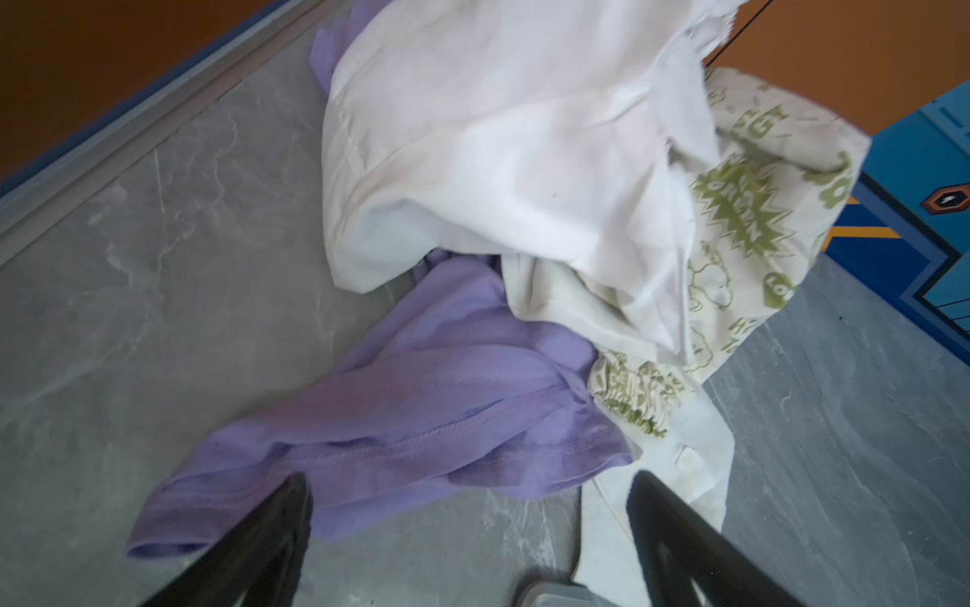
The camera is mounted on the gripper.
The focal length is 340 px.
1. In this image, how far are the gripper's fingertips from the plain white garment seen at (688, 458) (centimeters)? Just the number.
24.9
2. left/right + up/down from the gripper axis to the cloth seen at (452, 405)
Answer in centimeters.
left by 1.0; down by 4.6
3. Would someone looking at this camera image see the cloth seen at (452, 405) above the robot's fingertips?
yes
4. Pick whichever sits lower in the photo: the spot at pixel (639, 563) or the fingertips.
the spot at pixel (639, 563)
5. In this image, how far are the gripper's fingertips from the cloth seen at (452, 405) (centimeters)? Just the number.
9.4
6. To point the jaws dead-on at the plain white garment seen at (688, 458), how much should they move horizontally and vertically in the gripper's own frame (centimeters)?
right by 17.0; down by 13.6
